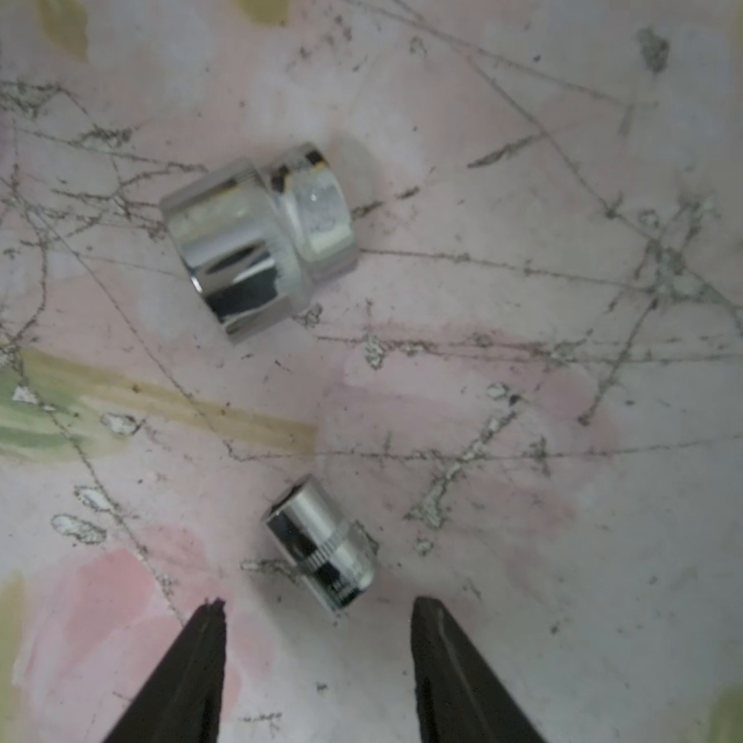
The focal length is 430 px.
Q: Which of the big socket at (260, 237) or the small socket at (322, 542) leaves more empty space between itself and the bottom of the image?
A: the big socket
Q: If pixels are streamed from the bottom row upward, does the small socket at (322, 542) arrive before the big socket at (260, 237)?
A: yes
Q: To push the big socket at (260, 237) off the nearer of the photo's left and right edges, which side of it do I poke, right or left?
A: right
Q: Which side of the frame should the arm head for if it wants to touch the big socket at (260, 237): left or right?
A: left
